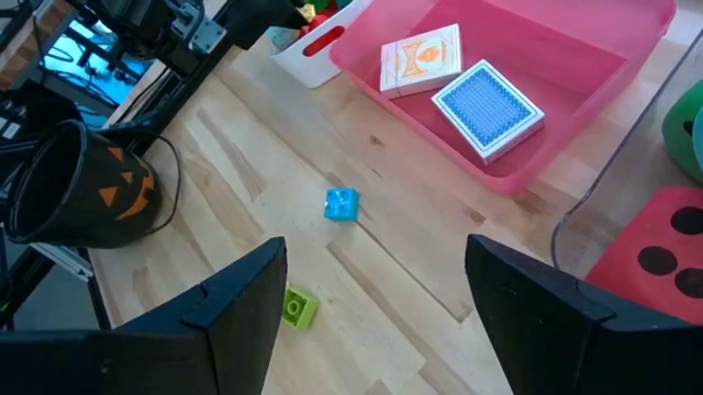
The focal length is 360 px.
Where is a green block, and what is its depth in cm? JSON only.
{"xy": [299, 302], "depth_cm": 37.2}
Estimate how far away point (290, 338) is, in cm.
38.1
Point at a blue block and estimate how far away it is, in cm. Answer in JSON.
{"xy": [343, 196], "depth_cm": 38.7}
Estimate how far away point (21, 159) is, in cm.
52.5
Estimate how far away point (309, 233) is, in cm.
41.5
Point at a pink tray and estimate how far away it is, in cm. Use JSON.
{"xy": [569, 47], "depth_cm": 34.8}
